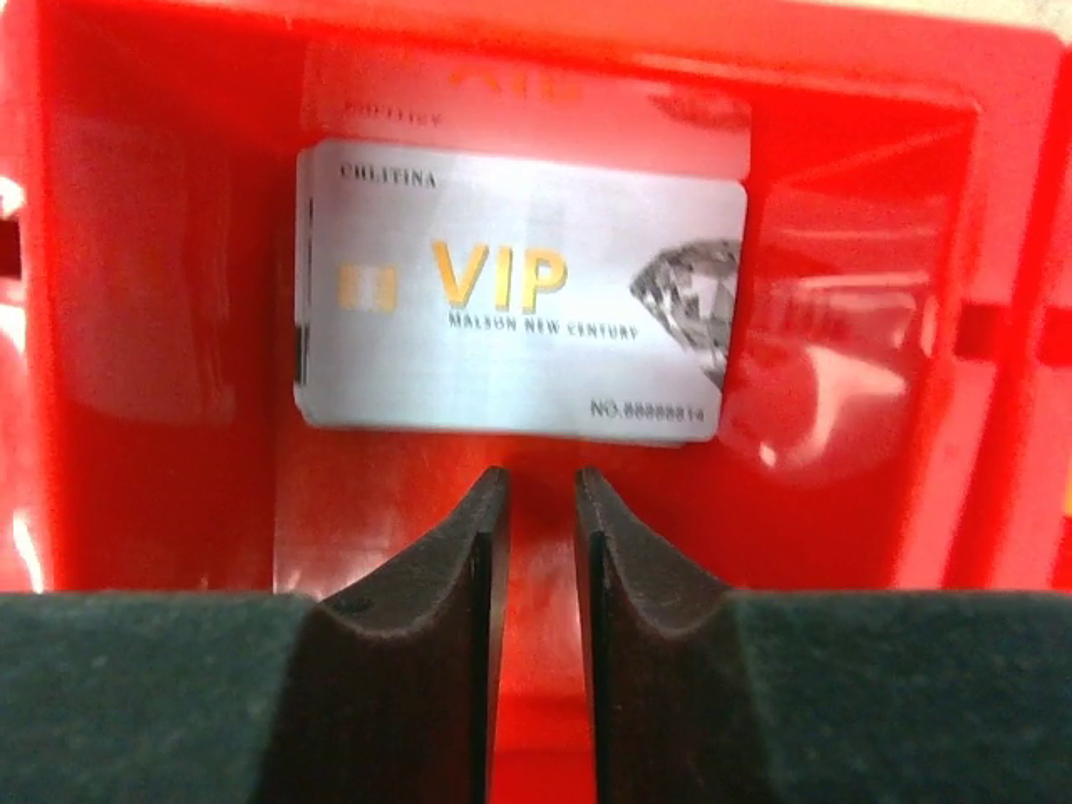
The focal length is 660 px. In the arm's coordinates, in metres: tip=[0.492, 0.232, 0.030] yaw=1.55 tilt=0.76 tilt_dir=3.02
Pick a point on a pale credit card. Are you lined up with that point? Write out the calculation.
Pale credit card: at (493, 293)
Spot straight below the gripper: (541, 479)
Offset right in the image ≈ -0.010 m
Offset up in the image ≈ 0.042 m
Image right, in the arm's axes = (cos(yaw), sin(yaw)) = (cos(1.55), sin(1.55)) = (0.021, 1.000)
Image up, in the arm's axes = (-sin(yaw), cos(yaw)) = (-1.000, 0.021)
Move = offset right × image right + offset up × image up = -0.010 × (0.021, 1.000) + 0.042 × (-1.000, 0.021) = (-0.042, -0.009) m
Goal = tip + move = (0.492, 0.232) + (-0.042, -0.009) = (0.450, 0.223) m
Length of the move = √((-0.042)² + (-0.009)²) = 0.043 m
Lined up (within 0.02 m)? 0.043 ≥ 0.02, so no
